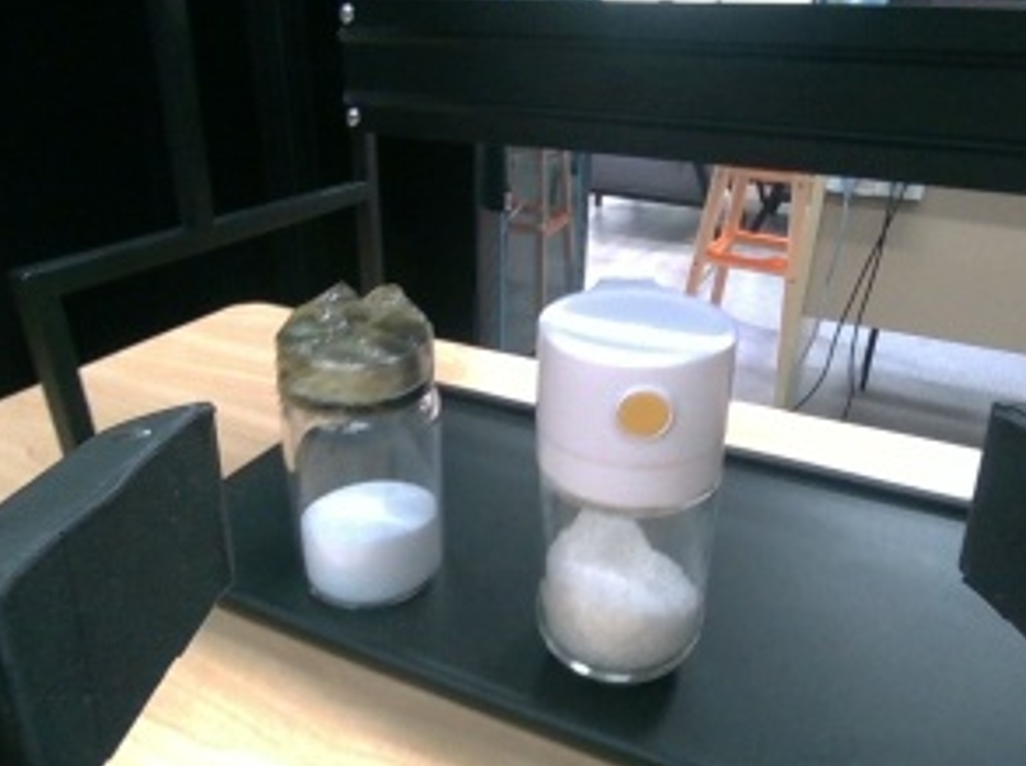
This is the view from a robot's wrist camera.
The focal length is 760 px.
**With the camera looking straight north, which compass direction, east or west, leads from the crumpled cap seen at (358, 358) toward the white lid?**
east

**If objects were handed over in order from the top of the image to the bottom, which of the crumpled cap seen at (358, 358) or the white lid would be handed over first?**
the crumpled cap

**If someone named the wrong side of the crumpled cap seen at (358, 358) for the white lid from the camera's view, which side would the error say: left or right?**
left

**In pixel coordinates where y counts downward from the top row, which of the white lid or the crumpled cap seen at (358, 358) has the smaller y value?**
the crumpled cap

